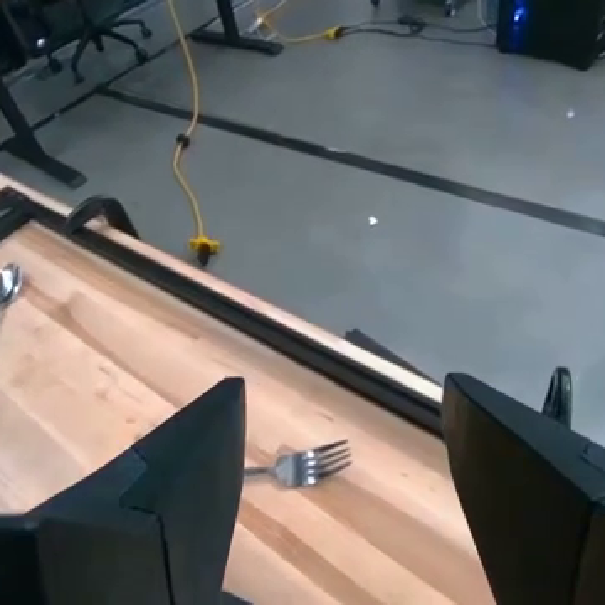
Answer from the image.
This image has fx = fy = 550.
In the gripper's own frame, what is the left/right and up/down move toward the fork @ (298,464), in inches?
=> 0.2 inches left, 8.5 inches down
